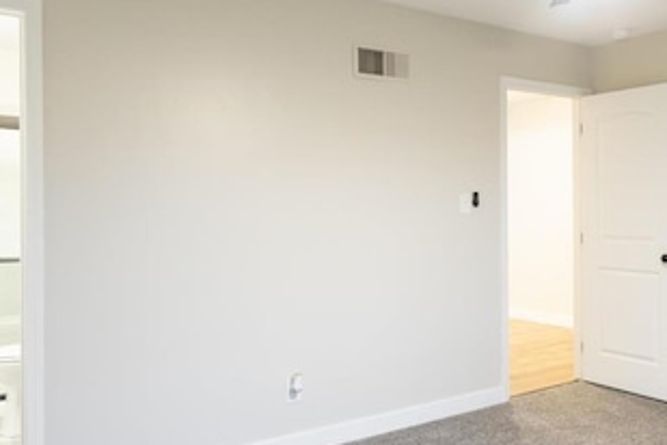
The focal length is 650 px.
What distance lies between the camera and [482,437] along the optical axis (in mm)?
3604

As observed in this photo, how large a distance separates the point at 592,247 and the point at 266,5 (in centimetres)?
276

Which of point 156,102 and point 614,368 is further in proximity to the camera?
point 614,368

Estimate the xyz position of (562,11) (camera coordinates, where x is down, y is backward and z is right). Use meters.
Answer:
(-1.28, -3.78, 1.40)

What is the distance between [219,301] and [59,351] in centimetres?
71

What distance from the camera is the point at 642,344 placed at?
4.18 metres

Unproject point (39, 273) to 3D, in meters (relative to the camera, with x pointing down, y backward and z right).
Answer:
(0.22, -3.02, -1.21)

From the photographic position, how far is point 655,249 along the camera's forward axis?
4068 millimetres

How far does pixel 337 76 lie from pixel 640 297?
8.20 feet

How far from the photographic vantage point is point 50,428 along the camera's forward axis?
3041 mm

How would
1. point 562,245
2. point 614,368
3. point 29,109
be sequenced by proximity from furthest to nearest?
point 562,245
point 614,368
point 29,109

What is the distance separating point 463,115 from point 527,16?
2.40ft

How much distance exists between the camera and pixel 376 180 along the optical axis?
3.81 metres

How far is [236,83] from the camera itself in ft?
11.2

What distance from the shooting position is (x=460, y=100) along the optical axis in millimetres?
4080

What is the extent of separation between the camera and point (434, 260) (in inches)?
158

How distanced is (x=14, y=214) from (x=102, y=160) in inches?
97.2

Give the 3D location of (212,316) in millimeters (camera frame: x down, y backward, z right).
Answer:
(464, -3373, -568)

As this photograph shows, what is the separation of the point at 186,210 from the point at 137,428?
103 centimetres

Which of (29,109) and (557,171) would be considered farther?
(557,171)

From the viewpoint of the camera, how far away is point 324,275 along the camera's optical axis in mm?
3657

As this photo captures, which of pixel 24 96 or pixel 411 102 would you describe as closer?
pixel 24 96

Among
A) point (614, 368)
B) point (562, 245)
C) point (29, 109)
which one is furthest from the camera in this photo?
point (562, 245)
